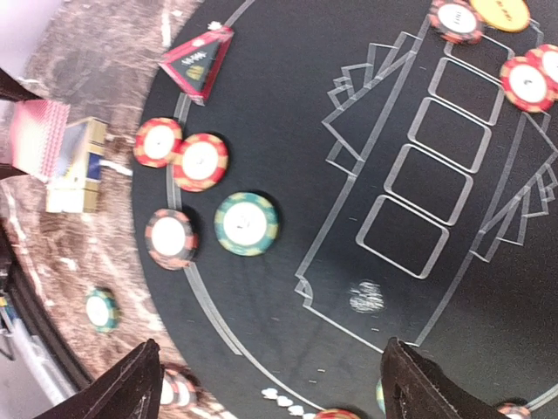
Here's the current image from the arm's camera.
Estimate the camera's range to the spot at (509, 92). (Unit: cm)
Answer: around 14.0 centimetres
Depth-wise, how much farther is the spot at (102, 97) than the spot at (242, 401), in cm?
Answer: around 7.9 centimetres
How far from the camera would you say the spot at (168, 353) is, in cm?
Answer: around 21.0 centimetres
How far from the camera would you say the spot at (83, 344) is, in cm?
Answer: around 24.7 centimetres
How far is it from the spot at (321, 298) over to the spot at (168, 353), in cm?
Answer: around 13.2 centimetres
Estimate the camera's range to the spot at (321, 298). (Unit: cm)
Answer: around 17.5 centimetres
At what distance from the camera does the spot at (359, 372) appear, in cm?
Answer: around 16.2 centimetres
